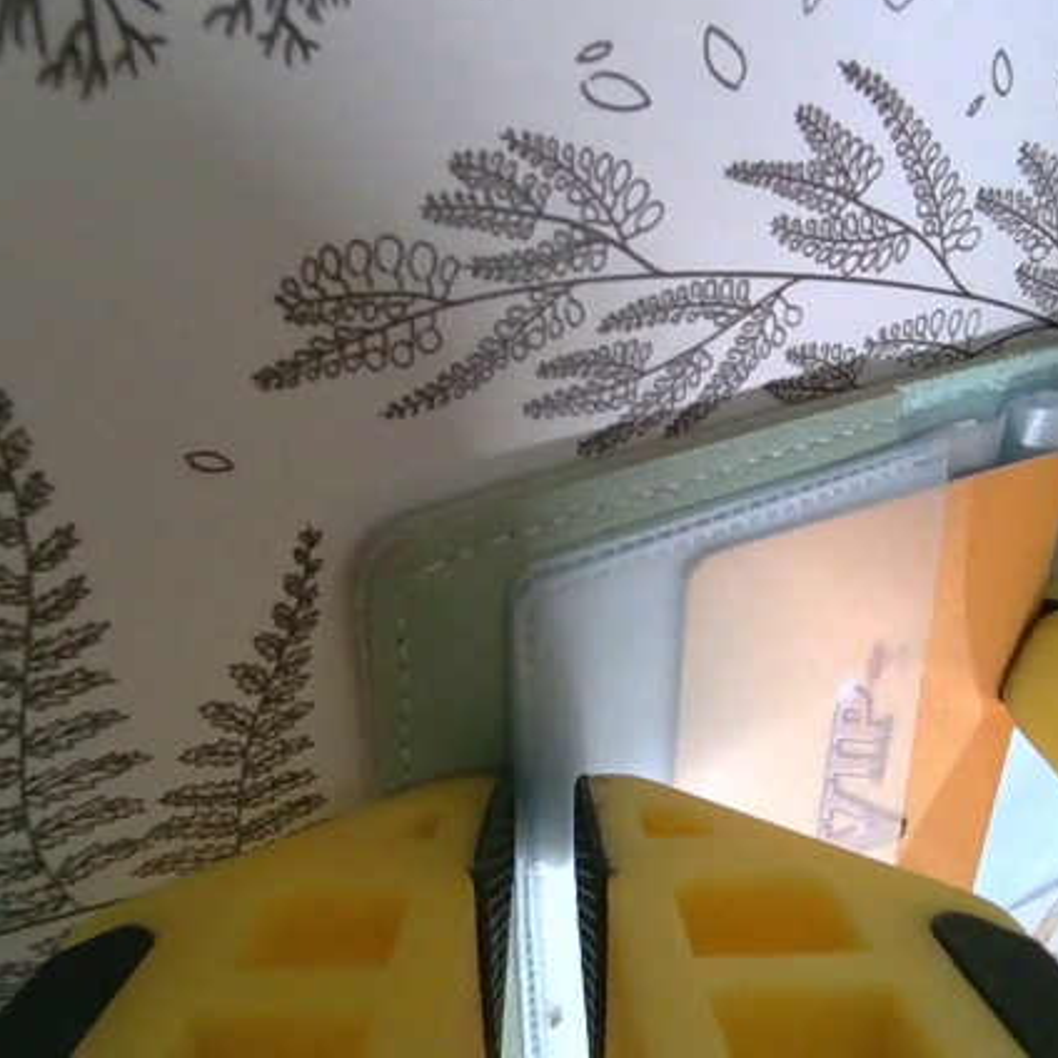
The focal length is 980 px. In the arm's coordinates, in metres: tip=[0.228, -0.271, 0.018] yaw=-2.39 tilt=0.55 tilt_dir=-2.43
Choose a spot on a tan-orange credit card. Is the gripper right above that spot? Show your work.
Tan-orange credit card: at (849, 647)
Going straight down, the gripper lands at: (541, 816)
Offset right in the image ≈ 0.038 m
Offset up in the image ≈ 0.007 m
Image right, in the arm's axes = (cos(yaw), sin(yaw)) = (cos(-2.39), sin(-2.39)) = (-0.731, -0.683)
Image up, in the arm's axes = (-sin(yaw), cos(yaw)) = (0.683, -0.731)
Move = offset right × image right + offset up × image up = 0.038 × (-0.731, -0.683) + 0.007 × (0.683, -0.731) = (-0.023, -0.031) m
Target = tip + move = (0.228, -0.271) + (-0.023, -0.031) = (0.205, -0.302) m
Length of the move = √((-0.023)² + (-0.031)²) = 0.039 m
Lined up (within 0.02 m)? 0.039 ≥ 0.02, so no
